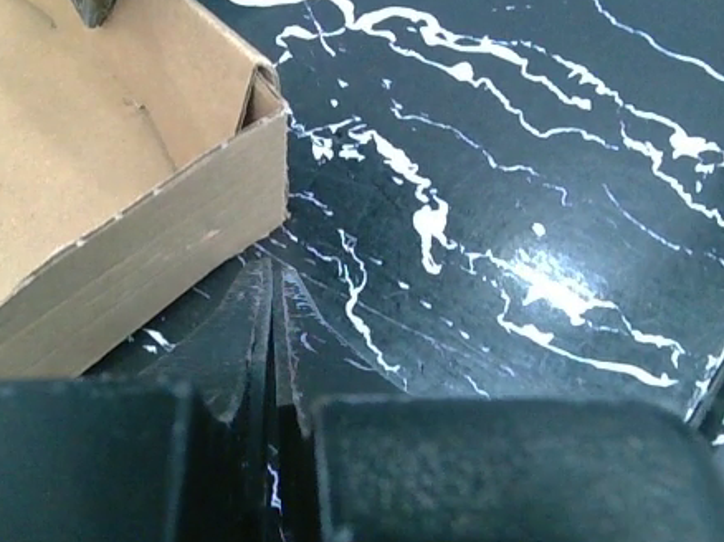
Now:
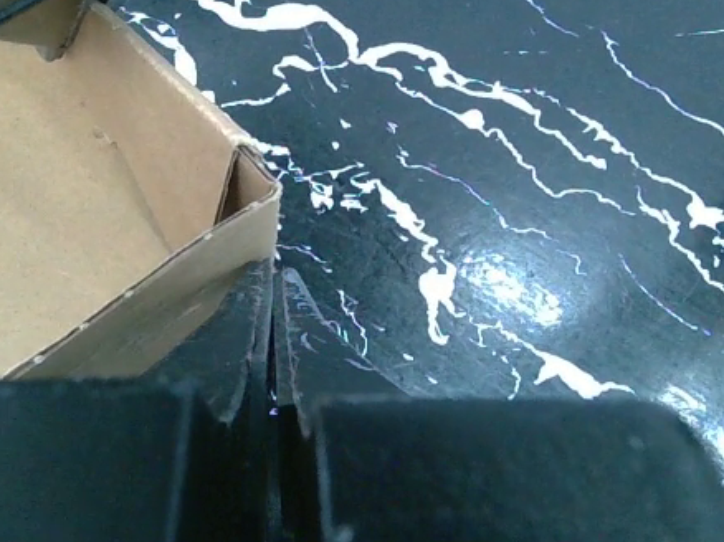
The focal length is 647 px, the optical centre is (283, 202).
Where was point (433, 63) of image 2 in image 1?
[425, 24]
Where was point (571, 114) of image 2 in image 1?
[556, 61]
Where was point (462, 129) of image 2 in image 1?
[452, 81]
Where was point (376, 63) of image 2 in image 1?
[370, 28]
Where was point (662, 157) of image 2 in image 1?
[645, 95]
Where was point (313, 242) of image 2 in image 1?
[315, 188]
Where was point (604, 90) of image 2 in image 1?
[588, 37]
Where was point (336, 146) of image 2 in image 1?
[335, 103]
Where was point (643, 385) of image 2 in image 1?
[626, 300]
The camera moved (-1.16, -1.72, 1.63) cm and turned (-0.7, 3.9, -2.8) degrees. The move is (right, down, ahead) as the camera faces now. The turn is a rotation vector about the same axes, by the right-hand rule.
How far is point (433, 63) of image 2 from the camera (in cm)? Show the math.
In image 1: (425, 24)
Lens distortion: small
With the camera's turn undone = (425, 24) rotated by (0.7, -3.9, 2.8) degrees = (388, 24)
Shift in x = 388 - 433 = -45 px
Pixels from centre = 388 - 283 = 105 px
Depth = (focal length · move right - pixels from centre · move ahead) / shift = (647 · (-1.16) - 105 · 1.63) / (-45) = (-750.52 - 171.15) / (-45) = -921.67 / (-45) = 20.5 cm
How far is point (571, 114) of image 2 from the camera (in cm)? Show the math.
In image 1: (556, 61)
Lens distortion: small
With the camera's turn undone = (556, 61) rotated by (0.7, -3.9, 2.8) degrees = (513, 69)
Shift in x = 513 - 571 = -58 px
Pixels from centre = 513 - 283 = 230 px
Depth = (focal length · move right - pixels from centre · move ahead) / shift = (647 · (-1.16) - 230 · 1.63) / (-58) = (-750.52 - 374.9) / (-58) = -1125.42 / (-58) = 19.4 cm
